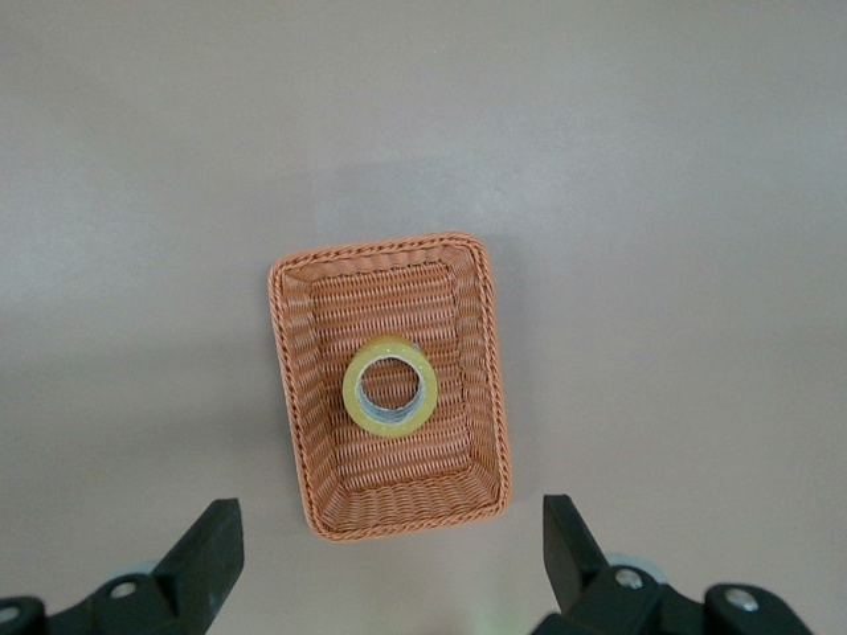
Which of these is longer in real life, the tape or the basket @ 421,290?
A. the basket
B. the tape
A. the basket
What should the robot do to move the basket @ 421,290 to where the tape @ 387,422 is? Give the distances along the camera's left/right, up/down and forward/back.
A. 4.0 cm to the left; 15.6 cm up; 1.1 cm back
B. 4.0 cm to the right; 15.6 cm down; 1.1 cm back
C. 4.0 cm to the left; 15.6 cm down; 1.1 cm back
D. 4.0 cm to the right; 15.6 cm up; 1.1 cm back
C. 4.0 cm to the left; 15.6 cm down; 1.1 cm back
